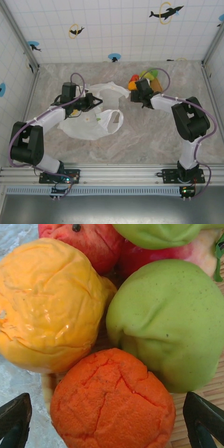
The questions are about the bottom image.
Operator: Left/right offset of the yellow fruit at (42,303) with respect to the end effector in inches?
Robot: Left by 1.1 inches.
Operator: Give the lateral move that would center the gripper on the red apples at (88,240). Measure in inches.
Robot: Left by 0.4 inches.
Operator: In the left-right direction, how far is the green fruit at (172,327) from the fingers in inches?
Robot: Right by 1.1 inches.
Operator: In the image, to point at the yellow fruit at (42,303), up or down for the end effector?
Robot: Up.
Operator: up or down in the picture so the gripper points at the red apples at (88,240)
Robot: Up.
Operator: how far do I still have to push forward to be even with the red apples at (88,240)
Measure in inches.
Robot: About 1.9 inches.
